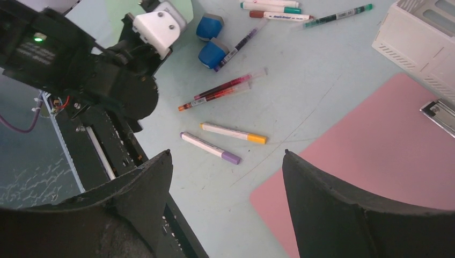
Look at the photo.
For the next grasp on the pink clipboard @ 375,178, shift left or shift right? right
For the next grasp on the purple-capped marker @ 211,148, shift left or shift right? left
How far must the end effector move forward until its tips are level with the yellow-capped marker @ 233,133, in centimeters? 16.4 cm
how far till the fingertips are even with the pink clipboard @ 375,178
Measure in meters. 0.070 m
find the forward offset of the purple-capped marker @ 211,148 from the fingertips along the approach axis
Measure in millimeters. 147 mm
